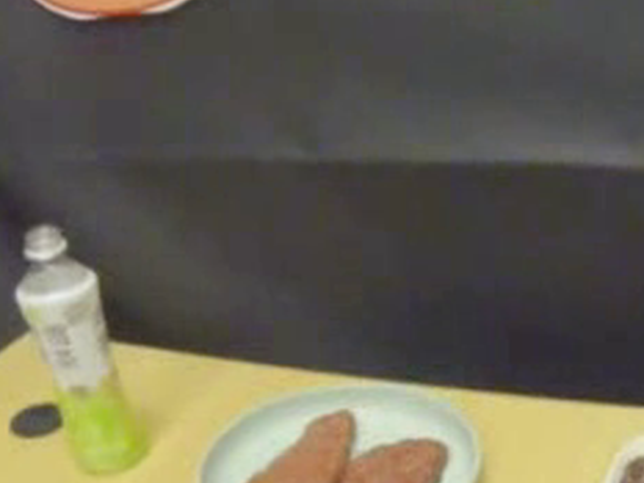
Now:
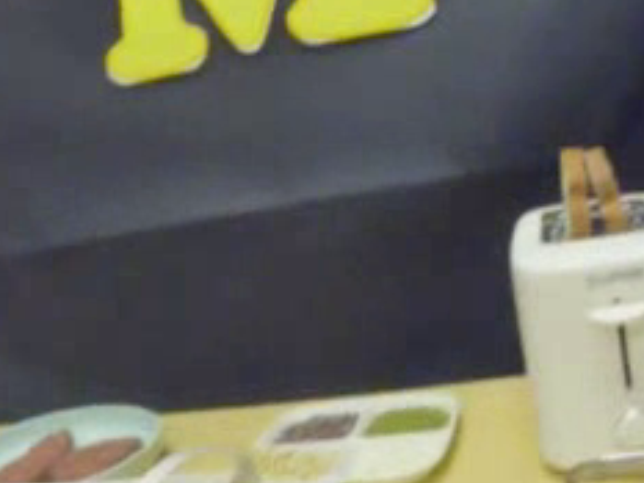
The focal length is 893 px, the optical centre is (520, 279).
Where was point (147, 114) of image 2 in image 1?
[479, 19]
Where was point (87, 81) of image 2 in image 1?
out of view
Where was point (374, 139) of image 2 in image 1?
out of view
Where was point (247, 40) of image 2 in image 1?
out of view
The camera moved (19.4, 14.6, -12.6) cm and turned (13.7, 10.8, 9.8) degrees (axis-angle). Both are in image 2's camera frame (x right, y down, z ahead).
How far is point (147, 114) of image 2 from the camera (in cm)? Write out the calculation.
Same point in image 1: (479, 19)
Lens distortion: too large to triangulate
Depth by eye ~ 82.0 cm
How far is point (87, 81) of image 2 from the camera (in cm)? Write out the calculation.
Same point in image 1: out of view, so can't triangulate
Depth by eye ~ 81.1 cm
